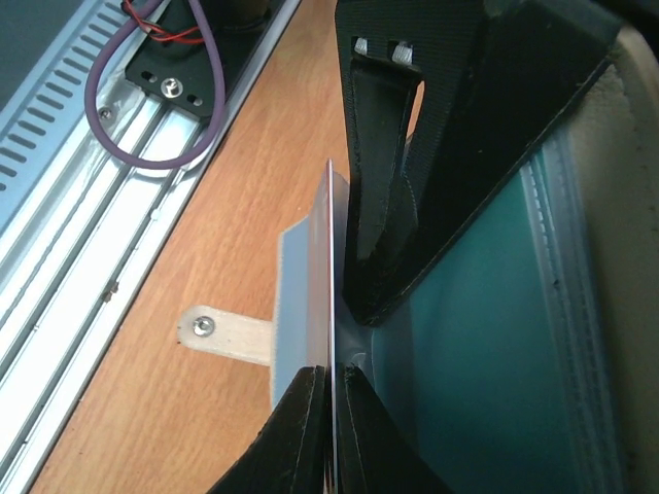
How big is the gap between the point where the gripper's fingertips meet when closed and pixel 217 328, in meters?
0.202

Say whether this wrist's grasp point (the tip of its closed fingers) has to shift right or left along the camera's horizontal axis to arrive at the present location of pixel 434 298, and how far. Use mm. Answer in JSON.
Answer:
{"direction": "right", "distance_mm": 22}

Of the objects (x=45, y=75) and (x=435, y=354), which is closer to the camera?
(x=435, y=354)

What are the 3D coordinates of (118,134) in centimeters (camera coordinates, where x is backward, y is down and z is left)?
(-28.7, -7.9, 14.8)

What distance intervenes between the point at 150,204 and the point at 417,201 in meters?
0.257

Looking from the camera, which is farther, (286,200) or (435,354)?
(286,200)

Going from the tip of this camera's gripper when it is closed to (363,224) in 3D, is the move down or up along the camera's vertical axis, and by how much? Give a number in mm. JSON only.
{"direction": "up", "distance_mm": 39}

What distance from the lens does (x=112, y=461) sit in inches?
9.92

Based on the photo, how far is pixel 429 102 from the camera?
0.205 feet

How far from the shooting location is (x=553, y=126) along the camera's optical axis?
62 mm

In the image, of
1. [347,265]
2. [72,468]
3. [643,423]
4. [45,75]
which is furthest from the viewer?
[45,75]

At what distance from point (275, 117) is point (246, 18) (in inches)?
2.96

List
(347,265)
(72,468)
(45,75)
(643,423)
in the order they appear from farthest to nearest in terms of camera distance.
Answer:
1. (45,75)
2. (72,468)
3. (347,265)
4. (643,423)

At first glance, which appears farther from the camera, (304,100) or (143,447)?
(304,100)

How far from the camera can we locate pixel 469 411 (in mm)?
76

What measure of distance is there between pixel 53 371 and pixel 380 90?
0.882ft

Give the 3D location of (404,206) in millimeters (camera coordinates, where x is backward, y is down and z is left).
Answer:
(-77, -7, -15)

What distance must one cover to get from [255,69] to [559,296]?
1.032 ft

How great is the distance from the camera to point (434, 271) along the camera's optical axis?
0.285ft

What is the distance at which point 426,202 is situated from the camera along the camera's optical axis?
0.234ft

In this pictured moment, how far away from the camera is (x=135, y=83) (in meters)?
0.290

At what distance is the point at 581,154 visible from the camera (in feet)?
0.199

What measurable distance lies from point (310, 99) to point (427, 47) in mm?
287

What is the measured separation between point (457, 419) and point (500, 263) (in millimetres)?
32

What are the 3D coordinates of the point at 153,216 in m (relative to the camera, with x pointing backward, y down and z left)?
(-0.285, -0.019, 0.122)

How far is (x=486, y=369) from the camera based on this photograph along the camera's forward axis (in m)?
0.073

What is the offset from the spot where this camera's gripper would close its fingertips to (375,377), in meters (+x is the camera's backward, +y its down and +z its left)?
(-0.007, 0.000, -0.012)
